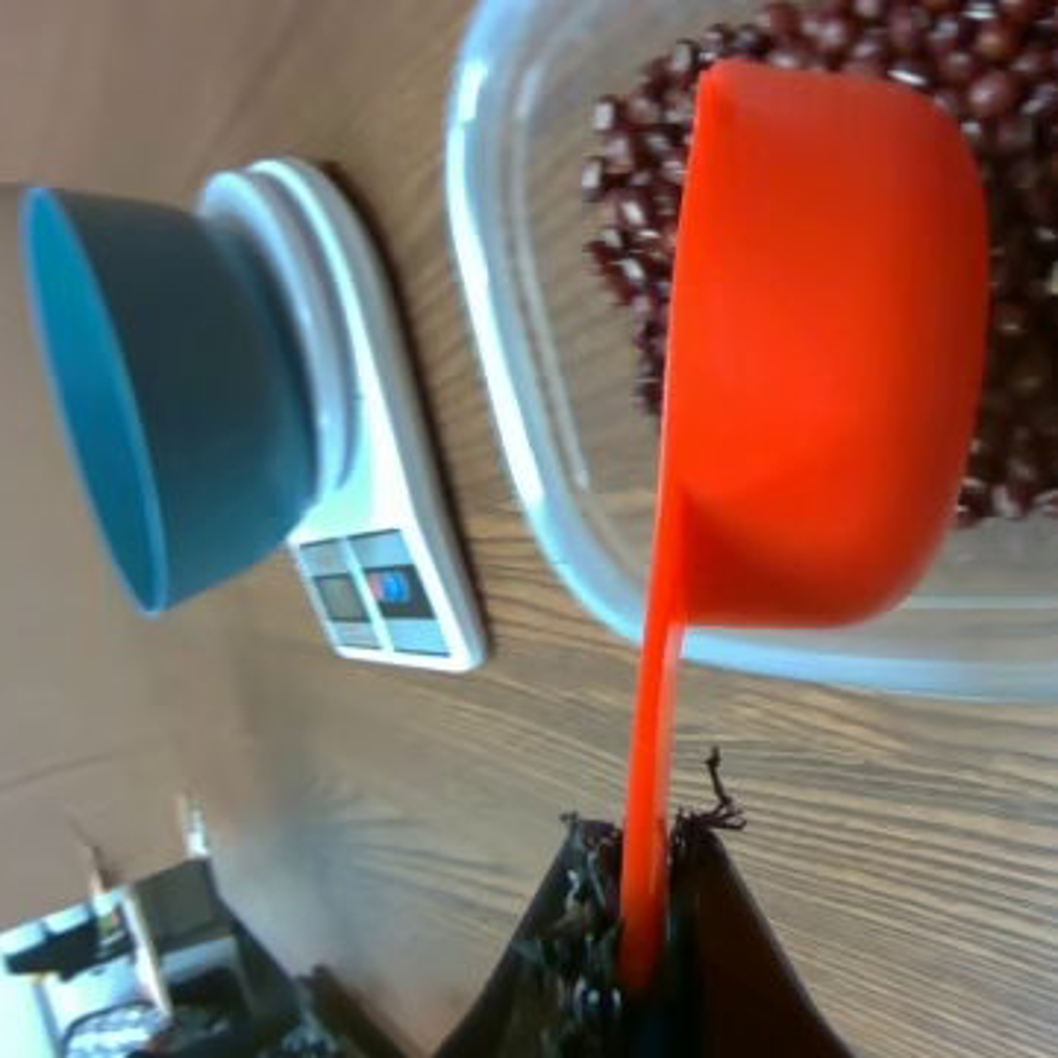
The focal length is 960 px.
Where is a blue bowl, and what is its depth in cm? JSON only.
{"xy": [163, 327], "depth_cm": 31.5}
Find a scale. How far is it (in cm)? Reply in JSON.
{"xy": [371, 539], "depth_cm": 39.7}
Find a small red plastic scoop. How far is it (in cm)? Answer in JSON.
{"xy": [830, 298], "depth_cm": 9.2}
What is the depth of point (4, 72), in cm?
72.9
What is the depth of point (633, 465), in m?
0.188
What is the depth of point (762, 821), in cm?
27.4
